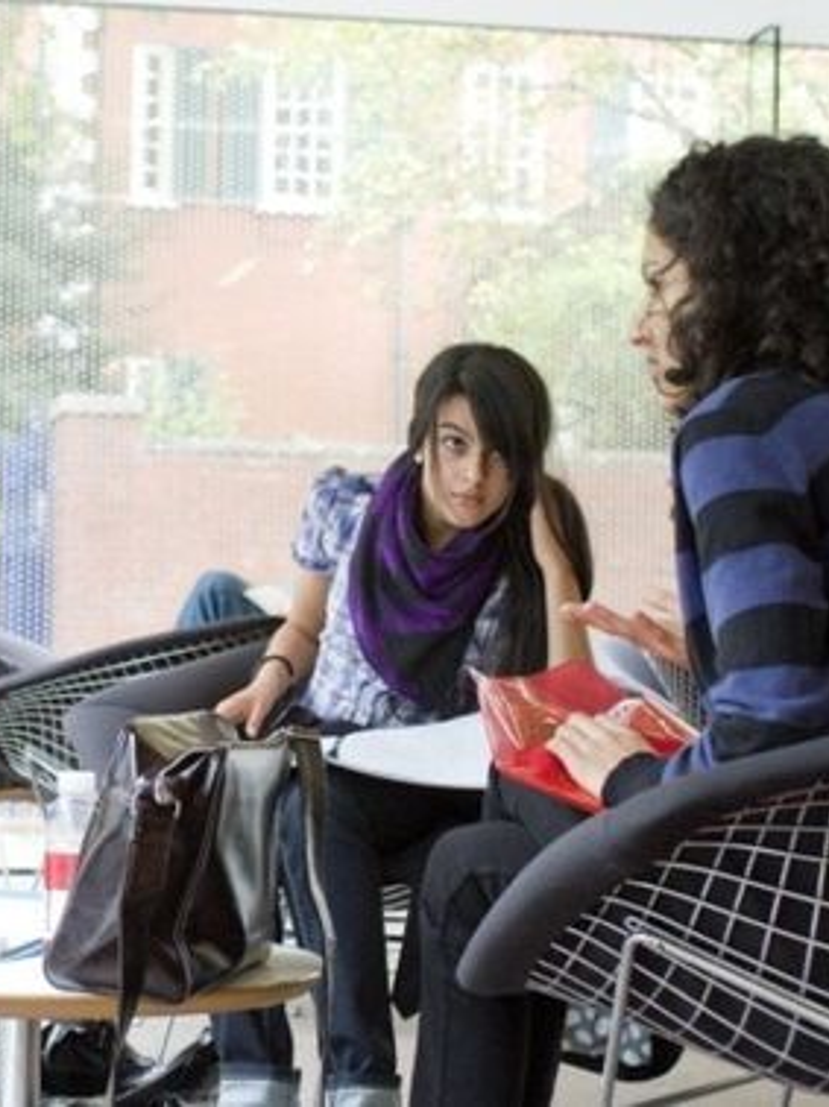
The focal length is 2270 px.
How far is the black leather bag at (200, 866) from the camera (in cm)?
203.9
